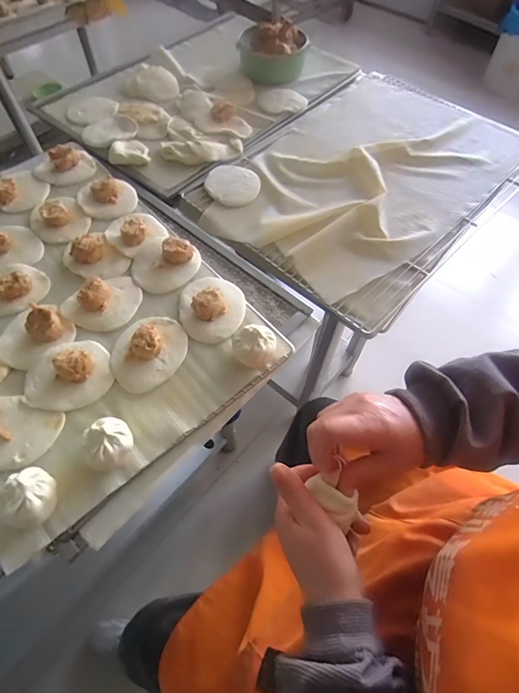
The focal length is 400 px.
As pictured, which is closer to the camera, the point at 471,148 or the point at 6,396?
the point at 6,396

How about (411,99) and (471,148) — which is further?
(411,99)

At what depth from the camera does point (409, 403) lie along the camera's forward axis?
0.336m

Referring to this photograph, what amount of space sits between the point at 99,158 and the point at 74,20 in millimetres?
869

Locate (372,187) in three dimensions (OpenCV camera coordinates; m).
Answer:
(0.194, -0.273, 0.680)

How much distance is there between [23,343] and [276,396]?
807 mm

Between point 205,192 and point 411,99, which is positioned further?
point 411,99

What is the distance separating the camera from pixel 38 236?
609 millimetres

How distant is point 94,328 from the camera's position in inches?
20.44

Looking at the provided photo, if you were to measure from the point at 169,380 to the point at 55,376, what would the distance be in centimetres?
13.3

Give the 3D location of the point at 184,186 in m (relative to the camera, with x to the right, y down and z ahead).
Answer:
(-0.130, -0.278, 0.688)

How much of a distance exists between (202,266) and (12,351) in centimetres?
26.9

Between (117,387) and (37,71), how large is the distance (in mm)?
2223

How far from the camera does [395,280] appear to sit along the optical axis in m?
0.583

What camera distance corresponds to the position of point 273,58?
84.7cm

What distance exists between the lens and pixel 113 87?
32.68 inches

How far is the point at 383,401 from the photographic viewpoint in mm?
338

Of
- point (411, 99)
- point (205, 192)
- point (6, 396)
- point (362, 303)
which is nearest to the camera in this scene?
point (6, 396)

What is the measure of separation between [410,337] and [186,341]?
5.740 ft

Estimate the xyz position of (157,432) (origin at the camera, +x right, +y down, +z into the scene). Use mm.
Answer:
(-113, 96, 442)

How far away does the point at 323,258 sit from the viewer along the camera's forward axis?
1.919 ft

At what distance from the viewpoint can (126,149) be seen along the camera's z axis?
0.712m

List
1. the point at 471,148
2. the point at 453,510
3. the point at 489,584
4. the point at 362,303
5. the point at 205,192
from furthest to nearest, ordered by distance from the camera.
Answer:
the point at 471,148, the point at 205,192, the point at 362,303, the point at 453,510, the point at 489,584
